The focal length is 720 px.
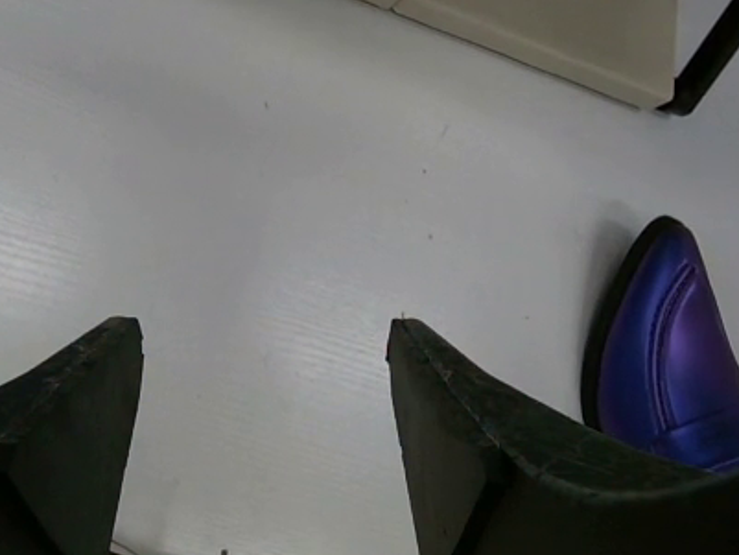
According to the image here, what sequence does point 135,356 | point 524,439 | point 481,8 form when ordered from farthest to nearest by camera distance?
1. point 481,8
2. point 135,356
3. point 524,439

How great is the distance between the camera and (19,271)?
0.36 meters

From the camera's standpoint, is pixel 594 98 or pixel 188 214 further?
pixel 594 98

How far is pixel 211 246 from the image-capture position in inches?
16.19

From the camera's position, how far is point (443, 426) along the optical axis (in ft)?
0.34

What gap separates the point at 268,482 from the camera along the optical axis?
0.41 m

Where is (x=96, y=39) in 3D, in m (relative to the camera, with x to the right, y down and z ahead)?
(-0.155, -0.135, 0.391)

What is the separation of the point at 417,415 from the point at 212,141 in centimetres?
32.7

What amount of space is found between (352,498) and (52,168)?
259 mm

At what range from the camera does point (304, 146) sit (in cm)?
44.4

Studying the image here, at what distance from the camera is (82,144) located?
0.38 metres

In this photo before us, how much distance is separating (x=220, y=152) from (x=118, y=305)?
0.354 feet

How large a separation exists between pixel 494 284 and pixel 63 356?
406 millimetres

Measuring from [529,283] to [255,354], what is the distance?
0.20 meters

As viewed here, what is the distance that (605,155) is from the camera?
555mm

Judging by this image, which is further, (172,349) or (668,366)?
(668,366)

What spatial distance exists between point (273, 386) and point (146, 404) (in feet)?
0.24

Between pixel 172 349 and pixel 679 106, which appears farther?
pixel 679 106

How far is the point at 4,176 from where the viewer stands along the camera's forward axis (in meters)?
0.36

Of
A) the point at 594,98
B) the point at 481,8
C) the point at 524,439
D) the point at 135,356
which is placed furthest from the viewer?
the point at 594,98

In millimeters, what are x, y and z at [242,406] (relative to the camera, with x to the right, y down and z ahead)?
(-73, 74, 412)

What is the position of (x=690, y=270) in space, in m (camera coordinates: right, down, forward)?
(0.215, -0.005, 0.509)

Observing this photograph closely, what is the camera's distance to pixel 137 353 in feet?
0.47
